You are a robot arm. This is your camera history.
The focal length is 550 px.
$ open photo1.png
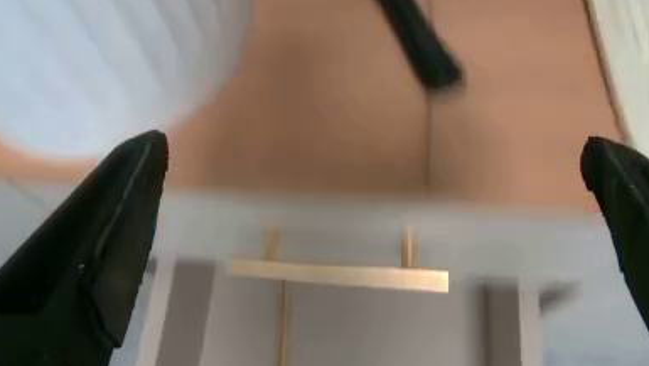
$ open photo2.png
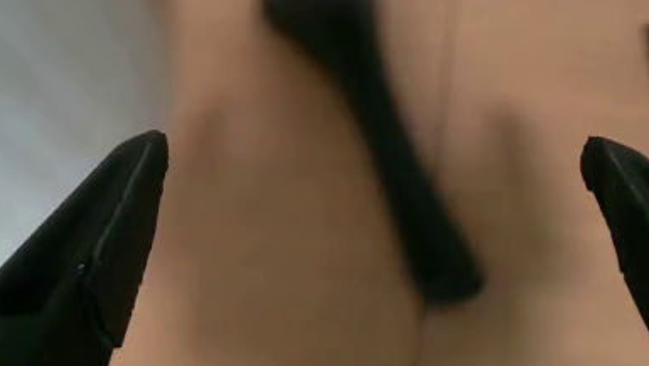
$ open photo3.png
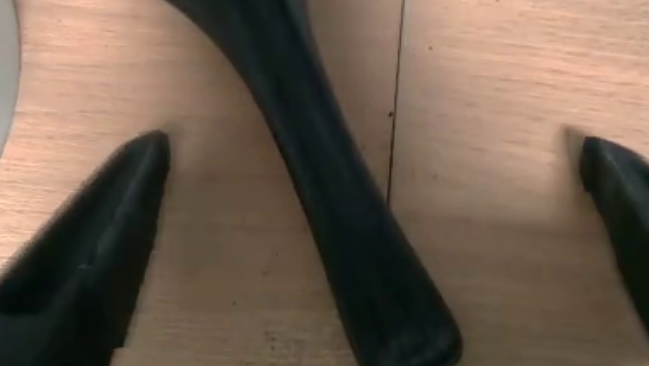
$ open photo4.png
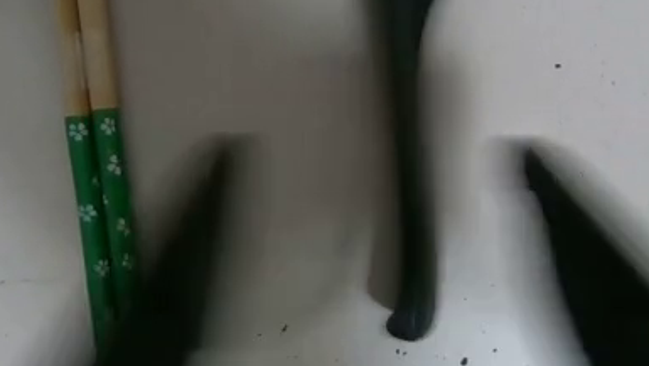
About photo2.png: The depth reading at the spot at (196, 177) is 21.9 cm.
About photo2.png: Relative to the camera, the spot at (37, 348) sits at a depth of 7.1 cm.
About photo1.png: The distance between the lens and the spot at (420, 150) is 28.5 cm.
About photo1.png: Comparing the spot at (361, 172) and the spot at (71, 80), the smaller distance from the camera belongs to the spot at (71, 80).
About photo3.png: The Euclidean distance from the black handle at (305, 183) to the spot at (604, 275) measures 7.3 cm.
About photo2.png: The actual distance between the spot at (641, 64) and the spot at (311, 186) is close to 15.2 cm.
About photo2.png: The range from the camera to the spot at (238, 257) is 20.7 cm.
